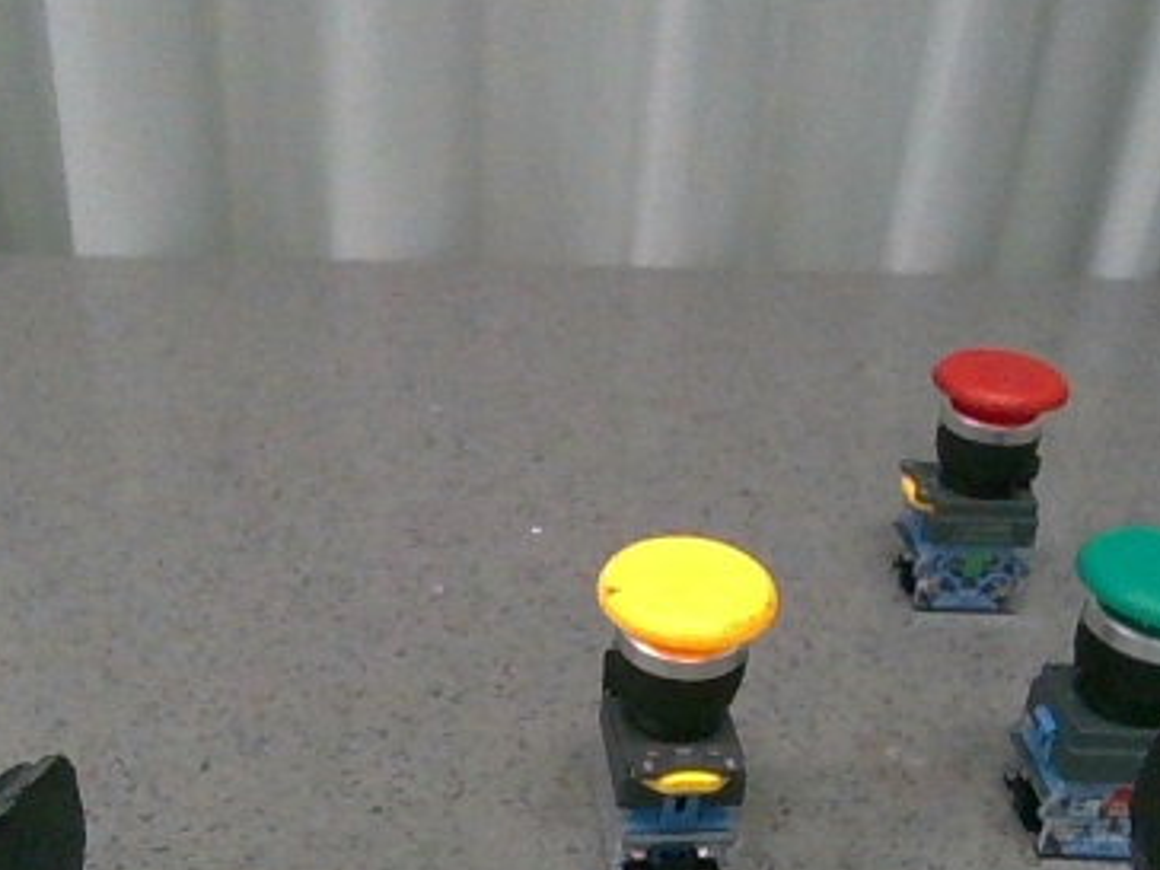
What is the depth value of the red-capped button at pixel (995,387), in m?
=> 0.362 m.
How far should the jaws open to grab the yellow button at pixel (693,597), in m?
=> 0.038 m.
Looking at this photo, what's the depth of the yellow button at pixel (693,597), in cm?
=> 27.0 cm.
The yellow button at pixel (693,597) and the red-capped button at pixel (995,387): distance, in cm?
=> 14.9 cm.
